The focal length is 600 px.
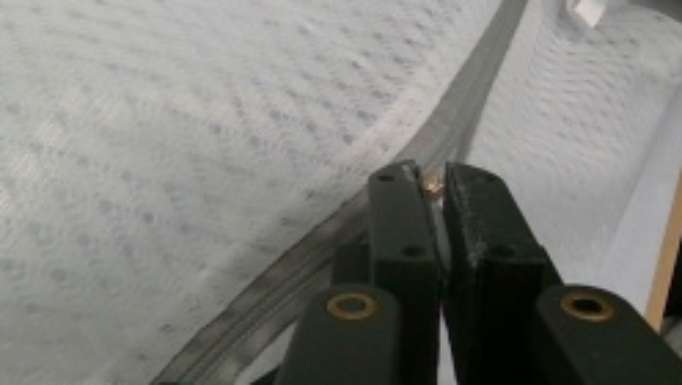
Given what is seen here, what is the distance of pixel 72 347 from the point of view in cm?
11.1

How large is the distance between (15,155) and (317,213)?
60 mm

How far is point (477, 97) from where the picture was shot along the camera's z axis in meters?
0.178

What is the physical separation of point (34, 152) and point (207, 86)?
0.131 ft

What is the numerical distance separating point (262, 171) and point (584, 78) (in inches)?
4.75

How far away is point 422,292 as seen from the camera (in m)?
0.079

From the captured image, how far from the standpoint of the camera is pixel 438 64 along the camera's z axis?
0.172 meters

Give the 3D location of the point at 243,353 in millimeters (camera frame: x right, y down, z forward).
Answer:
(-18, 30, 111)

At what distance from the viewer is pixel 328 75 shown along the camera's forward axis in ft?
0.515

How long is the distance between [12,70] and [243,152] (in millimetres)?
48

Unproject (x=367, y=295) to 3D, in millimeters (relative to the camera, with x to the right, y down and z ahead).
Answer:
(3, 13, 74)

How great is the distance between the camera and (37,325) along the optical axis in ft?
0.360

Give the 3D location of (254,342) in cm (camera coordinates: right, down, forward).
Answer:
(-1.6, 2.8, 11.3)

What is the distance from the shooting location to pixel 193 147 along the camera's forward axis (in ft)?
0.443

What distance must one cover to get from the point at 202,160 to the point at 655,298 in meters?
0.166

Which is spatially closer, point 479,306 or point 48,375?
point 479,306

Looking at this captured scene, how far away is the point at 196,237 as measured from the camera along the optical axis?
0.129 m

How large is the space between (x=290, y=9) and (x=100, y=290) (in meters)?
0.086

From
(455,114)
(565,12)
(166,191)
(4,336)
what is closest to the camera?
(4,336)

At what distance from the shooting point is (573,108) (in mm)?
191

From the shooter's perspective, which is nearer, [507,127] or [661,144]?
[507,127]

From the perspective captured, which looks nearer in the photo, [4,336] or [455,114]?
[4,336]

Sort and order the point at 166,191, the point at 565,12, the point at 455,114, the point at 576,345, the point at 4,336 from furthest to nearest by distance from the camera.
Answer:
the point at 565,12 → the point at 455,114 → the point at 166,191 → the point at 4,336 → the point at 576,345
